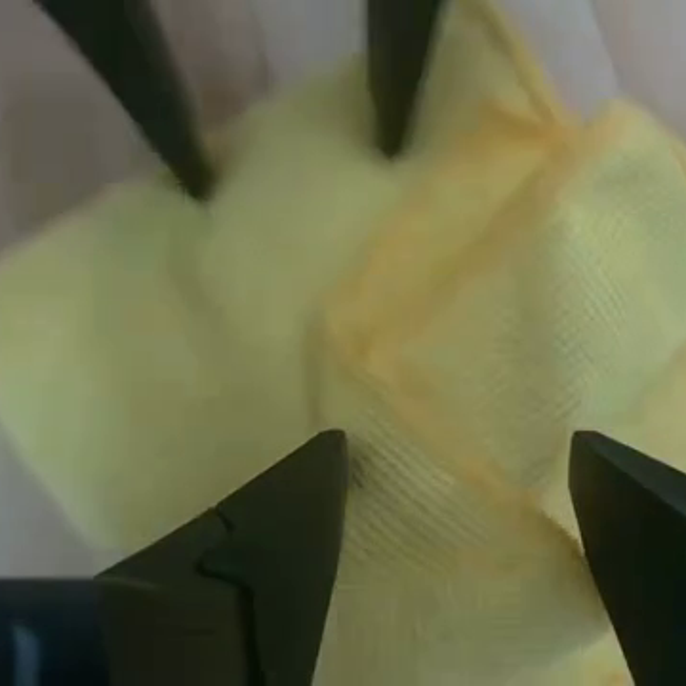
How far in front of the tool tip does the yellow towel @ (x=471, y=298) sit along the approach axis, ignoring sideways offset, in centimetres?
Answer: Looks like 2.5 cm.
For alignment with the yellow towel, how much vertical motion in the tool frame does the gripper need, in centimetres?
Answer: Target offset 2.1 cm up.
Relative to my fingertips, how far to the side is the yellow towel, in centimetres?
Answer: I'd say 0.4 cm right.
